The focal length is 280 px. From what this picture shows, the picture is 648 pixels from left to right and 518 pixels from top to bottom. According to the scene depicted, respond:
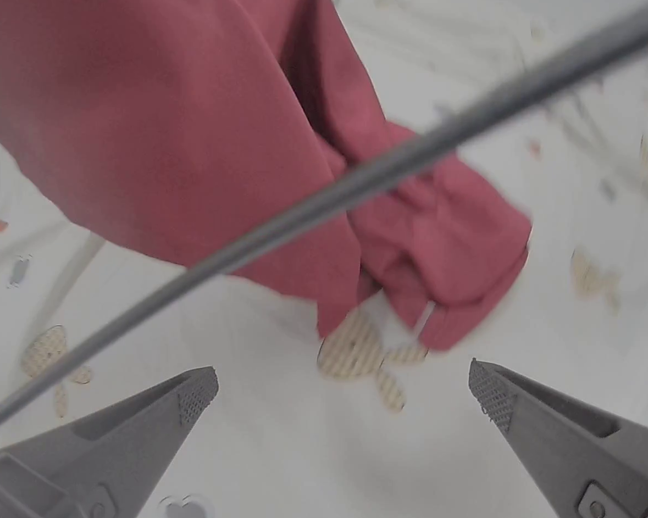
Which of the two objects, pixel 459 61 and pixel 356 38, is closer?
pixel 459 61

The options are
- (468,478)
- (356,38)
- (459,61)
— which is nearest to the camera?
(468,478)

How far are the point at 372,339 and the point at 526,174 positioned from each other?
0.29 meters

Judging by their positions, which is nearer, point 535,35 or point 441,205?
point 441,205

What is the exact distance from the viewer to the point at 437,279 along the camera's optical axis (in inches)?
6.82

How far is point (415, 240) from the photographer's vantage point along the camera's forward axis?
18.4cm

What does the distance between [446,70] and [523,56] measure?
0.14 m

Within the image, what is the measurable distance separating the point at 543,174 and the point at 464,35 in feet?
1.01

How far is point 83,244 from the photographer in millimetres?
252

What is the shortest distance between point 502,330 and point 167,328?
0.950ft

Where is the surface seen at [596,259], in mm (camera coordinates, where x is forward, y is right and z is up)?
(249, 317, -8)

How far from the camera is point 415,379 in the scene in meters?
0.21

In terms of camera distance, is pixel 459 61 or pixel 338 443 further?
pixel 459 61

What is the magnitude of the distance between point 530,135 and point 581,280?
24.0 centimetres

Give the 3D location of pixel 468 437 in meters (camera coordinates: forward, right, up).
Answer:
(0.184, 0.107, -0.139)

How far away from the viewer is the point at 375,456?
182 mm

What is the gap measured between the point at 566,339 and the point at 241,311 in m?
0.30

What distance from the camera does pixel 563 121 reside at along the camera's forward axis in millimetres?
343

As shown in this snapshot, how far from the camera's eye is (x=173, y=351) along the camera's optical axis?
0.22 metres

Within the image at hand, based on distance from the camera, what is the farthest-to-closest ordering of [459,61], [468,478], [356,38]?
[356,38] > [459,61] > [468,478]

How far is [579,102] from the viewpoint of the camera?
313 mm

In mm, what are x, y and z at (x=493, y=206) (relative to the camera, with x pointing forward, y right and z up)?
(178, 119, 36)

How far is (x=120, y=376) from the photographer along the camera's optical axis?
205 millimetres
